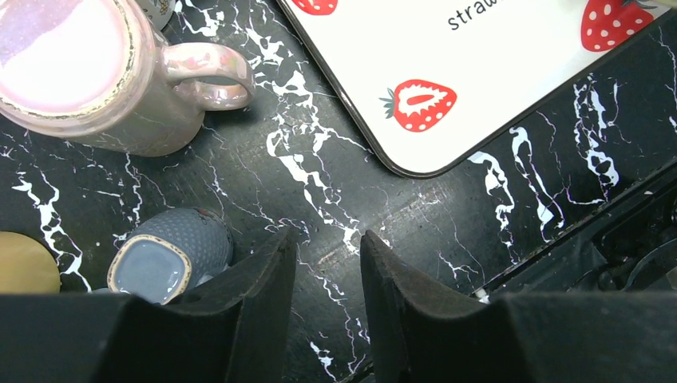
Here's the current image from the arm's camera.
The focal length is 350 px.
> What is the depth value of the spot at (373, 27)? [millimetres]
About 295 millimetres.
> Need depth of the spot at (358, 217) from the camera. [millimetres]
About 300 millimetres.
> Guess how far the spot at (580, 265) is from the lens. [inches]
About 13.0 inches.
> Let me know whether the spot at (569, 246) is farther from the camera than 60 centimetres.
No.
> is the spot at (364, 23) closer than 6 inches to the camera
No.
